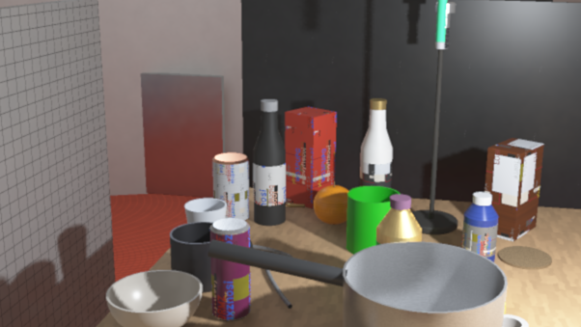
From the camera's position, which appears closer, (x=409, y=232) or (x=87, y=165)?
(x=409, y=232)

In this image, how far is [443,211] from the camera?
53.60 inches

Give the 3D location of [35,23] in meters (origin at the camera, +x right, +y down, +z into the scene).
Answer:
(-0.451, -0.249, 1.290)

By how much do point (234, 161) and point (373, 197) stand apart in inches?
10.30

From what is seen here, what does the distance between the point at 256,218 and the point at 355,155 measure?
39.5 cm

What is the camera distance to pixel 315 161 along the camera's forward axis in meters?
1.393

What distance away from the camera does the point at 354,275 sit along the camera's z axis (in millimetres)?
926

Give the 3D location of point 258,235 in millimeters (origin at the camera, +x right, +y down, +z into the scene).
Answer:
(-57, 129, 1287)

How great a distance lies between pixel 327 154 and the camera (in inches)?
55.86

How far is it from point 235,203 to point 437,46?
47.3cm

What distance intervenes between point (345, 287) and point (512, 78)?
0.860 metres

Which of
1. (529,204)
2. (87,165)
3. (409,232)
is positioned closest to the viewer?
(409,232)

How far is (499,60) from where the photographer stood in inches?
59.91

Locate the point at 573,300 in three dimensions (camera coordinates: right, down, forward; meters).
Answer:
(0.421, 0.205, 1.040)

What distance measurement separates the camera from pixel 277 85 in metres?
1.641

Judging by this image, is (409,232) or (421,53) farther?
(421,53)

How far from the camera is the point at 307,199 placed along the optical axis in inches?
55.93

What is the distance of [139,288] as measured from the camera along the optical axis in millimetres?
1021

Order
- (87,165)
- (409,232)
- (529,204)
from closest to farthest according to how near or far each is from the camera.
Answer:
(409,232)
(529,204)
(87,165)

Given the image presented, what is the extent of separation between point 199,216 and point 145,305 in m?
0.197

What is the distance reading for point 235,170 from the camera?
1.308 m

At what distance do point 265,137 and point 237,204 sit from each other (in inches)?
5.38
